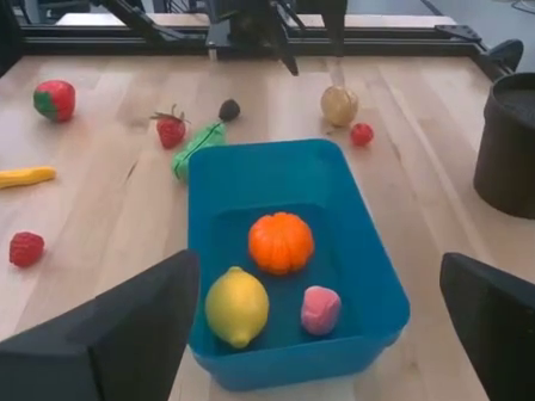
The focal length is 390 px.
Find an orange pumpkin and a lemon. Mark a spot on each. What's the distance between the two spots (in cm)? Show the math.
Orange pumpkin: pixel (280, 232), depth ≈ 30.2 cm
Lemon: pixel (237, 297), depth ≈ 25.3 cm
Difference across the image ≈ 4.9 cm
Depth difference = 30.2 - 25.3 = 4.9 cm
Straight-line distance = sqrt(difference across the image^2 + depth difference^2) = sqrt(4.9^2 + 4.9^2) = 6.9 cm
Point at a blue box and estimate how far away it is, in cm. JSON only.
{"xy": [258, 179], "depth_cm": 35.5}
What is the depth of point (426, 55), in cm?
64.4
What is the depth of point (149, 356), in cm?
7.6
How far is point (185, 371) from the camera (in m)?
0.261
